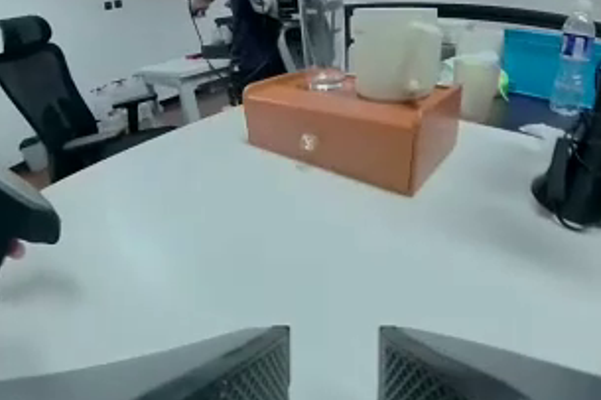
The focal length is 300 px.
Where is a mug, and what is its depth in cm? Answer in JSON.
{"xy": [399, 56], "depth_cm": 28.1}
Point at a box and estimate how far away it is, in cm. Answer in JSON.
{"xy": [391, 146], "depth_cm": 27.2}
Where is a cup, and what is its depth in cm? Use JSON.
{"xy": [320, 2], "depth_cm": 32.4}
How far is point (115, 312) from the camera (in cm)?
17.8
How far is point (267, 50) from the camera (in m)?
1.070
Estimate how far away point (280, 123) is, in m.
0.352
